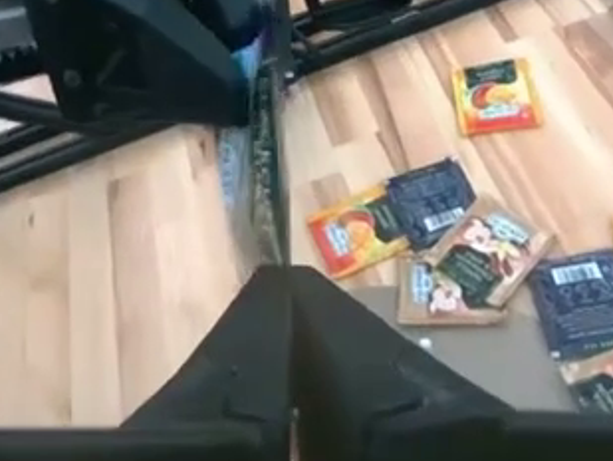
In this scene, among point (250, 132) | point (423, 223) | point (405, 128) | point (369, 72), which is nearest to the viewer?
point (250, 132)

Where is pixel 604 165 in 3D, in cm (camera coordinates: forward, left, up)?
(53.1, -23.0, 5.2)

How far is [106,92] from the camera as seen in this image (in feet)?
0.57

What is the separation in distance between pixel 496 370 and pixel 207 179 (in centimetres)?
30.8

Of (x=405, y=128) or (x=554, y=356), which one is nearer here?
(x=554, y=356)

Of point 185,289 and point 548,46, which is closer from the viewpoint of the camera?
point 185,289

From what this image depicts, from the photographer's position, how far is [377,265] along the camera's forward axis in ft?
1.74

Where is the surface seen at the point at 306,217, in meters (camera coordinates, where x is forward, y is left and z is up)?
(0.570, 0.002, 0.012)

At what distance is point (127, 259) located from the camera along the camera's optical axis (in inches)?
23.36

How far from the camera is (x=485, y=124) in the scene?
57.4 cm

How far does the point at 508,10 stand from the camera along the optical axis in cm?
63.7

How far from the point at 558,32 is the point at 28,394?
0.58 meters

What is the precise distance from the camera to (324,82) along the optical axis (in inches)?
25.46

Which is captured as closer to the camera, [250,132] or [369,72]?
[250,132]

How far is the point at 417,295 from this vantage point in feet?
1.66

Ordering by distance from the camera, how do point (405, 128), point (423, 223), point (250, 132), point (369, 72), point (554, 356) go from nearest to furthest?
point (250, 132) → point (554, 356) → point (423, 223) → point (405, 128) → point (369, 72)

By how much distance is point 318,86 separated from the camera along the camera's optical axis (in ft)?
2.12

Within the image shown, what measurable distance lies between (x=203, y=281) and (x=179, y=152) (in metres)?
0.16

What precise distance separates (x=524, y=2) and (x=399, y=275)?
0.31 meters

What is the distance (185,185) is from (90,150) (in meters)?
0.13

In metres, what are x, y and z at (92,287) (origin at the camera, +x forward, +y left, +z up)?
(0.586, 0.201, -0.053)

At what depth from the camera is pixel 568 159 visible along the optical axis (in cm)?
54.0

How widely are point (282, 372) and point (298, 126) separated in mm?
568
